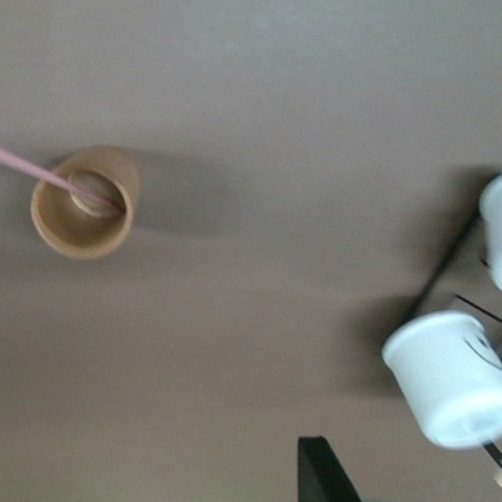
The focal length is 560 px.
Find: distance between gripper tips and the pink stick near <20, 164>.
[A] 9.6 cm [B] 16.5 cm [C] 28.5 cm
[C] 28.5 cm
